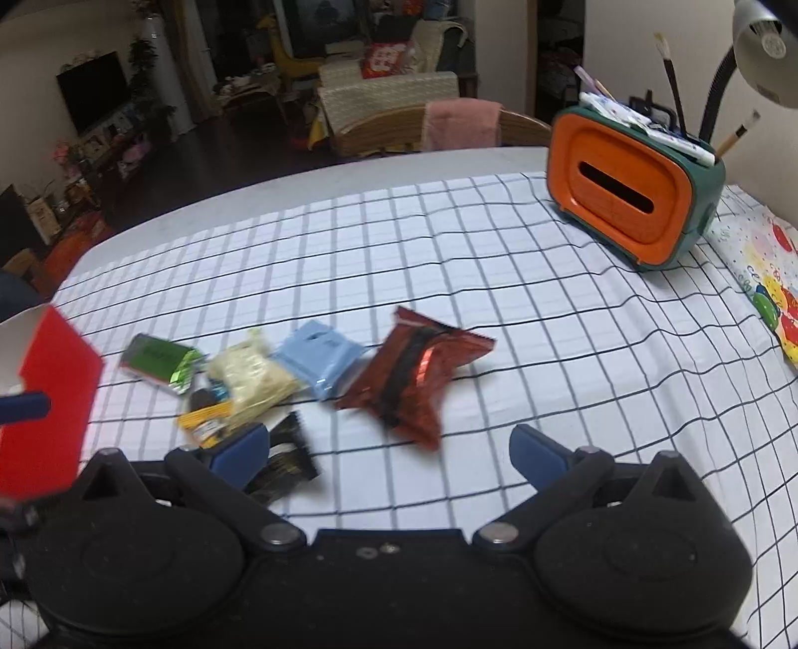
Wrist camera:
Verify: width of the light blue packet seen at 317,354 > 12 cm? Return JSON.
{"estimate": false}

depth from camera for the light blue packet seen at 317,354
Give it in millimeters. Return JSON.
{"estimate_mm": 300}

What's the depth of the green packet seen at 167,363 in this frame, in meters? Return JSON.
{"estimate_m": 0.314}

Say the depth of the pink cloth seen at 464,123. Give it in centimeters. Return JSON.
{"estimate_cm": 63.4}

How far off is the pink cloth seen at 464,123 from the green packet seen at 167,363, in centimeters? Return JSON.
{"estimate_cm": 66.0}

